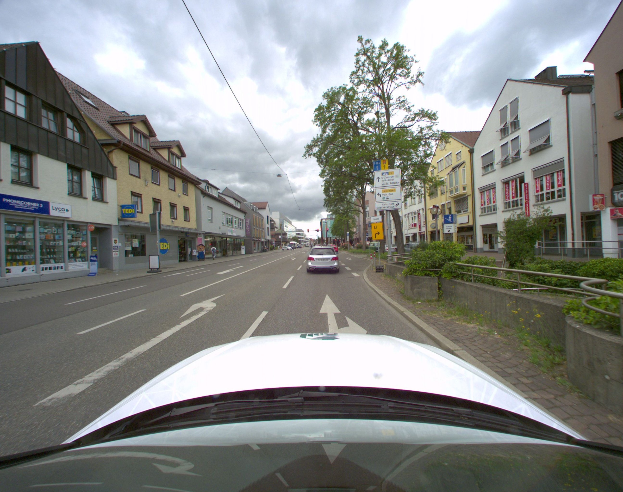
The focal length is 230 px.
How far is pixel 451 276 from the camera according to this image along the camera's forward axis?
17.9ft

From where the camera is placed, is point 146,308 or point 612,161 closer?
point 146,308

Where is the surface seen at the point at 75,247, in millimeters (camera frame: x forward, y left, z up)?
(13945, 14376, -160)

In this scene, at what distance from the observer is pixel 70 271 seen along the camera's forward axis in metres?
12.8

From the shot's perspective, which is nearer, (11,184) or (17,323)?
(17,323)

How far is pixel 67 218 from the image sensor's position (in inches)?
499

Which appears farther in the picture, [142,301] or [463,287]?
[142,301]

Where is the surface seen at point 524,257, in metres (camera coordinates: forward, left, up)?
(14.05, -12.58, -0.77)

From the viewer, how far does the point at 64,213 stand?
1242 centimetres

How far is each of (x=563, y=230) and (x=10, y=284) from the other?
118 feet

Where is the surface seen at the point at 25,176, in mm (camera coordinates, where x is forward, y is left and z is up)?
(11276, 14063, 3255)

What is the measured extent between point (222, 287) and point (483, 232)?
27.7m

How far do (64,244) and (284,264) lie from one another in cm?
1263

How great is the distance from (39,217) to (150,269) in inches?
281

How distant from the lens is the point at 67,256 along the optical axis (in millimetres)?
12706

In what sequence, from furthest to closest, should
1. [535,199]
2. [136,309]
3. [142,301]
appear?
1. [535,199]
2. [142,301]
3. [136,309]

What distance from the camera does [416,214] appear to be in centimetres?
4180

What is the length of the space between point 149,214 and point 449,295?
21.9 metres

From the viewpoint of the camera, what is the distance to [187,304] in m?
6.15

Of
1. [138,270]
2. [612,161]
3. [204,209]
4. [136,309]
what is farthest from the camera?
[204,209]

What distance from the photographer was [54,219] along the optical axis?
1203cm

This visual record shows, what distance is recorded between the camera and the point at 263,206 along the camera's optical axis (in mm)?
62894

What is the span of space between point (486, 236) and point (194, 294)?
3507 cm
